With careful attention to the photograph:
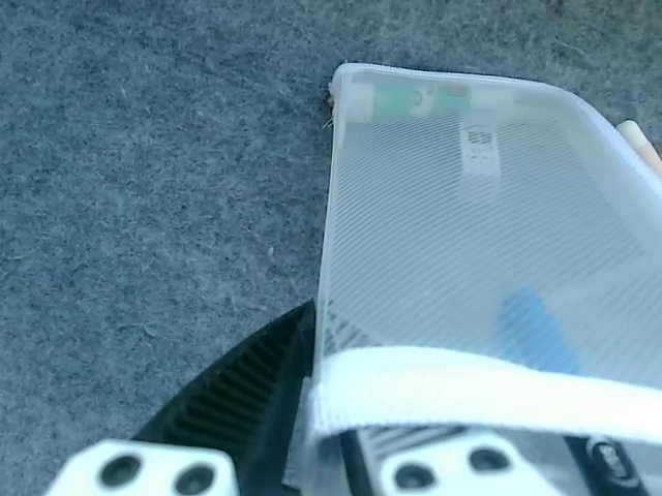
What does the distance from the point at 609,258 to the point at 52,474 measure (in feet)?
1.010

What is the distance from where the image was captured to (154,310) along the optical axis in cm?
24.8

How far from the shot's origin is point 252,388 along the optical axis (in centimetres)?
10.0

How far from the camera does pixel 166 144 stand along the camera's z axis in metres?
0.241

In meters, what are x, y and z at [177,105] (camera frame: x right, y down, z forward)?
(-0.079, -0.072, 0.240)

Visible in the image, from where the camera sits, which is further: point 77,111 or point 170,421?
point 77,111

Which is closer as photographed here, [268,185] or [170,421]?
[170,421]

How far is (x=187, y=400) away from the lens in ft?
0.308

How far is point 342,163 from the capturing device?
0.769 feet

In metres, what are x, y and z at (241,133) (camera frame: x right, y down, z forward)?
(-0.047, -0.058, 0.243)

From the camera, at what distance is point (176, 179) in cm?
24.3

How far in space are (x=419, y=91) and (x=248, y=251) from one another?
12.1 cm

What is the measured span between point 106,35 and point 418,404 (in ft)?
0.782

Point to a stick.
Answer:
(643,143)

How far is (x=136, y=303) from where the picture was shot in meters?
0.247

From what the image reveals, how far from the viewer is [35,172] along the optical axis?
0.241 meters

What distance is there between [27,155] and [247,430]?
222 millimetres
